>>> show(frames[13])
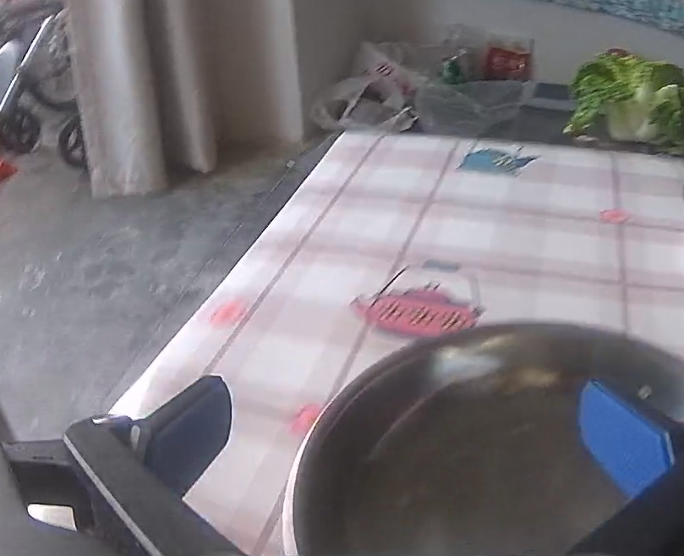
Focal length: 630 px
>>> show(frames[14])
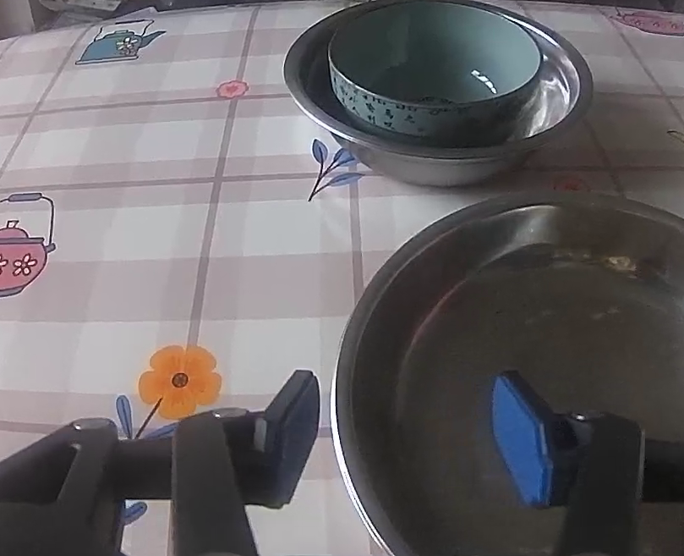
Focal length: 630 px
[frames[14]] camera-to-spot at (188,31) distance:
0.46 metres
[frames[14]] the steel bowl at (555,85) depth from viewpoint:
0.33 metres
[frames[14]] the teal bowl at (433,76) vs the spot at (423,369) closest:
the spot at (423,369)
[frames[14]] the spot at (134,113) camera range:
0.39 metres
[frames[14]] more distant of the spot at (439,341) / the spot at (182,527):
the spot at (439,341)
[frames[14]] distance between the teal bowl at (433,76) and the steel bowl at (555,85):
0.07 metres
